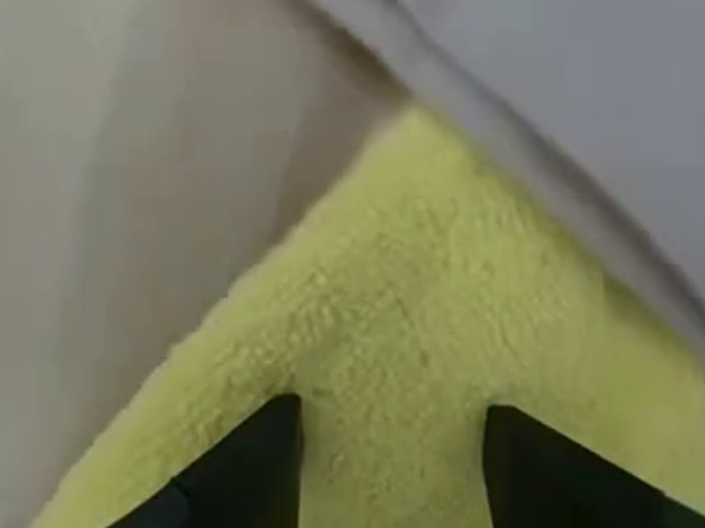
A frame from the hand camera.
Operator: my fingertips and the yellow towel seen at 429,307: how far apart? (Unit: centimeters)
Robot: Distance from the claw tips to the yellow towel seen at 429,307 is estimated at 1.9 cm.
